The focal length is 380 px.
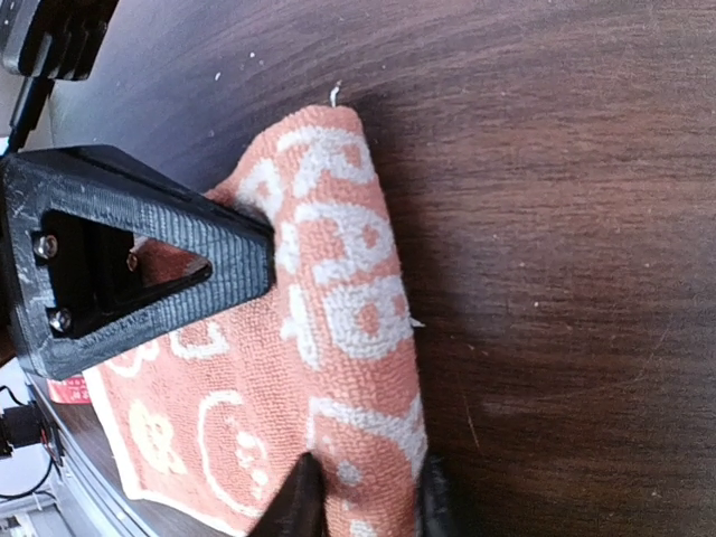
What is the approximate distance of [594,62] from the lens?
0.222 feet

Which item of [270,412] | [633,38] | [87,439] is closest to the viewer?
[633,38]

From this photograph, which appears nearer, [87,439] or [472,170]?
[472,170]

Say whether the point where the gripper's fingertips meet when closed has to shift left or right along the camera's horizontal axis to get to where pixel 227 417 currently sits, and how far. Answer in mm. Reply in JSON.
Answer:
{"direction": "left", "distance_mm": 47}

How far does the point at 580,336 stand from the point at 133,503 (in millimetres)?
326

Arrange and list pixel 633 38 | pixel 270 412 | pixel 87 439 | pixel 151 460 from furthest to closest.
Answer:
1. pixel 87 439
2. pixel 151 460
3. pixel 270 412
4. pixel 633 38

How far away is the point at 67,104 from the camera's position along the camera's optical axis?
0.937ft

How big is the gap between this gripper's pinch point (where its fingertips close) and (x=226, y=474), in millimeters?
63

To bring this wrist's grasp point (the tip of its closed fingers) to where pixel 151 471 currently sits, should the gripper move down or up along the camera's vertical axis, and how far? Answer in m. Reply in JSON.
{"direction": "down", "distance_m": 0.051}

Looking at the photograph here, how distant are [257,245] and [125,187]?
37 mm

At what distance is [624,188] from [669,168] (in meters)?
0.012

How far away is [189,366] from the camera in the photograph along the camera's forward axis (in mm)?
123

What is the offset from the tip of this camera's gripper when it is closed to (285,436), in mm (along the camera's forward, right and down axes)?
(8, -24, -5)

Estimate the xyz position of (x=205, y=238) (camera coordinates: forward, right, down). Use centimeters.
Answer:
(8.5, -3.8, -0.7)

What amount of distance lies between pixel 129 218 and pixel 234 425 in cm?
7.4

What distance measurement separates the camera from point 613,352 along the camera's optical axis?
0.227 ft

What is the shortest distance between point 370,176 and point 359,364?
0.137 ft

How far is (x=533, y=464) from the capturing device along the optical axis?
0.078 m

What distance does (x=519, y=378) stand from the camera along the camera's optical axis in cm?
8.1

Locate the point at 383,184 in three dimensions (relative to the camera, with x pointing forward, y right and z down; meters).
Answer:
(0.098, 0.005, -0.022)

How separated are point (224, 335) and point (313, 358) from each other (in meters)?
0.046

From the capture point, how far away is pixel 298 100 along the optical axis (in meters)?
0.113

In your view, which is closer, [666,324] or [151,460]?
[666,324]

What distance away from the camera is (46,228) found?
0.241ft

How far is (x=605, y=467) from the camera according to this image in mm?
69

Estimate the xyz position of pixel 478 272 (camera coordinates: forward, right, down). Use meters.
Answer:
(0.086, 0.027, 0.001)

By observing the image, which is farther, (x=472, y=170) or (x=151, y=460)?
(x=151, y=460)
